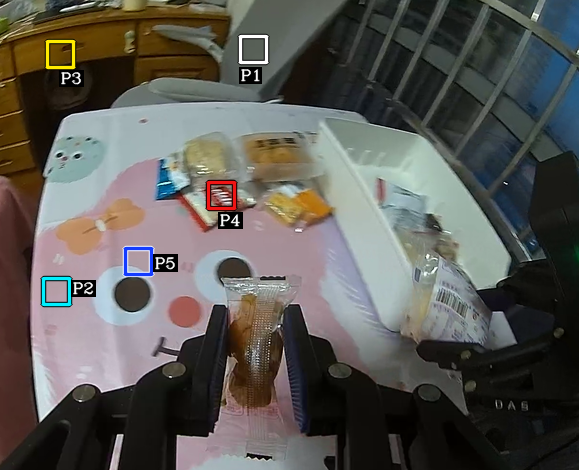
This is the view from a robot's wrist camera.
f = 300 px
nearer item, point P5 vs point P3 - point P5
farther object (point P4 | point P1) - point P1
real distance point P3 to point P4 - 98.8 cm
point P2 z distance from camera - 23.7 cm
